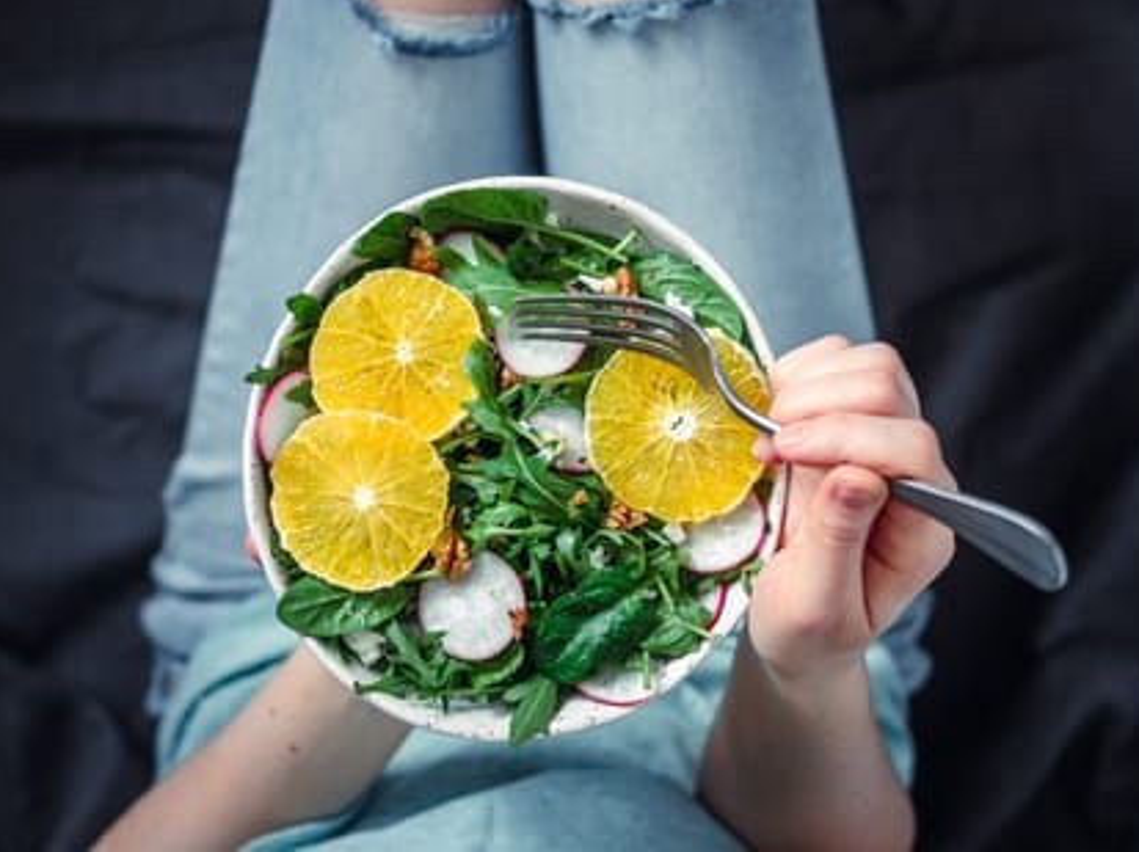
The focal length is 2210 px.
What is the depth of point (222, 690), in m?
0.933
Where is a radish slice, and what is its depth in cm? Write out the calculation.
Location: (472, 607)
Opposite edges: (442, 632), (517, 574)
Apparent size = √((517 − 442)² + (632 − 574)²) = 95 px
Physical size ≈ 3.1 cm
Depth = focal length × physical size ÷ apparent size = 2210 × 3.1 ÷ 95 = 72.1 cm
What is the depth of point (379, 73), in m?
0.898
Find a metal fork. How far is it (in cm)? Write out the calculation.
Location: (701, 362)
Opposite edges: (525, 296), (1065, 572)
Apparent size = √((1065 − 525)² + (572 − 296)²) = 606 px
Physical size ≈ 19.2 cm
Depth = focal length × physical size ÷ apparent size = 2210 × 19.2 ÷ 606 = 70.0 cm
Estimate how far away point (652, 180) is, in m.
0.893
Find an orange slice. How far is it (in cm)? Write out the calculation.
Location: (674, 434)
Opposite edges: (588, 403), (759, 467)
Apparent size = √((759 − 588)² + (467 − 403)²) = 183 px
Physical size ≈ 5.9 cm
Depth = focal length × physical size ÷ apparent size = 2210 × 5.9 ÷ 183 = 71.3 cm
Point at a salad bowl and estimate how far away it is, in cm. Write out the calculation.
Location: (586, 690)
Opposite edges: (497, 177), (514, 740)
Apparent size = √((514 − 497)² + (740 − 177)²) = 563 px
Physical size ≈ 18.4 cm
Depth = focal length × physical size ÷ apparent size = 2210 × 18.4 ÷ 563 = 72.2 cm
